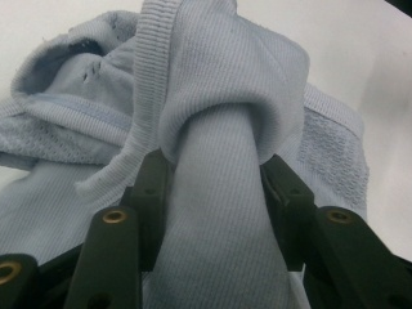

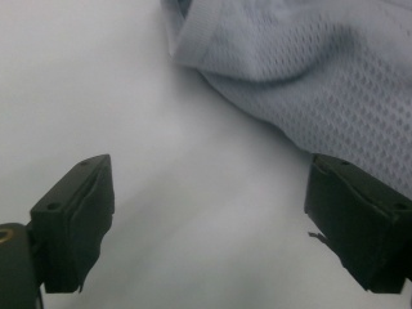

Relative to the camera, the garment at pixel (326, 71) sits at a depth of 13.8 cm.
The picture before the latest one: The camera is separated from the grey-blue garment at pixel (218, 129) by 8.5 cm.
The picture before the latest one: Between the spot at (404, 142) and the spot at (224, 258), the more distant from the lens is the spot at (404, 142).
